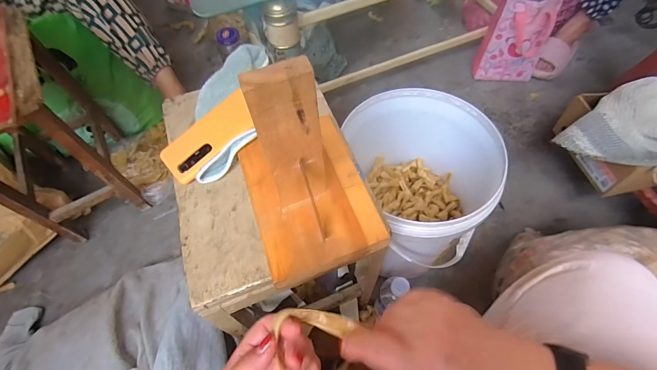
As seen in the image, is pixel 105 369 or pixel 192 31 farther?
pixel 192 31

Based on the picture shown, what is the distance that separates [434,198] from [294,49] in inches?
19.87

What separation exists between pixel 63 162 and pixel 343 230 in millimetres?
1100

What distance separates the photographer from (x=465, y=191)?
80.1 cm

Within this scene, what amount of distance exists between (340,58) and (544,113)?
69.7cm

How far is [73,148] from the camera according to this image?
73.9cm

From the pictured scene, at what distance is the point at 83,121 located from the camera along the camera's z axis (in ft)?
3.577

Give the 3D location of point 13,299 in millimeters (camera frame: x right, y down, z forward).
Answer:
(-831, 302, 921)

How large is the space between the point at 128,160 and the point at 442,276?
0.953 metres

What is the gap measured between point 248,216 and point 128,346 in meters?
0.500

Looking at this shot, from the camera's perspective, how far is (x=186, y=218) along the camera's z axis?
460 millimetres

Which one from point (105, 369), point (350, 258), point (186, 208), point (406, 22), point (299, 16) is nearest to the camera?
point (350, 258)

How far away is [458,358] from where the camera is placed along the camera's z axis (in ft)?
0.837

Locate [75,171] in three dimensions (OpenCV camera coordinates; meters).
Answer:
(-0.825, -0.043, 1.135)

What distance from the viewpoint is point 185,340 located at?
688mm

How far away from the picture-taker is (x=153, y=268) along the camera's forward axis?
873 mm

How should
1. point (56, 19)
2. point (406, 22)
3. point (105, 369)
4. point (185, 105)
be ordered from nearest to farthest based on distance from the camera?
point (185, 105) → point (105, 369) → point (56, 19) → point (406, 22)

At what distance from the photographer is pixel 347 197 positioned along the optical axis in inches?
16.90

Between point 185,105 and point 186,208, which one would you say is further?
point 185,105

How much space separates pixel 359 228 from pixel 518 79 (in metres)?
1.055

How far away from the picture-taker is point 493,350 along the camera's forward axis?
0.863ft

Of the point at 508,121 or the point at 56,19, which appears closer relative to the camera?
the point at 56,19

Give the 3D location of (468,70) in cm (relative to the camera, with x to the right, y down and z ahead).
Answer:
(49.0, -40.1, 122.5)
